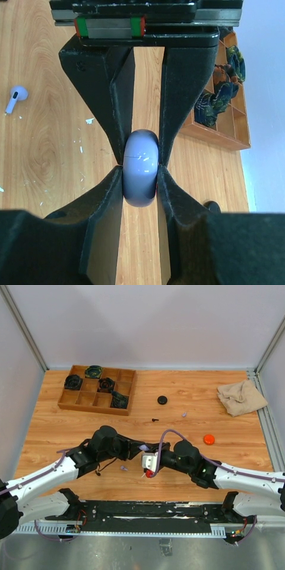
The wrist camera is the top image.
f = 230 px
What's the distance to the closed case at pixel (140, 169) from the camera position? Roughly is fine. Tell me briefly. Estimated at 0.13 m.
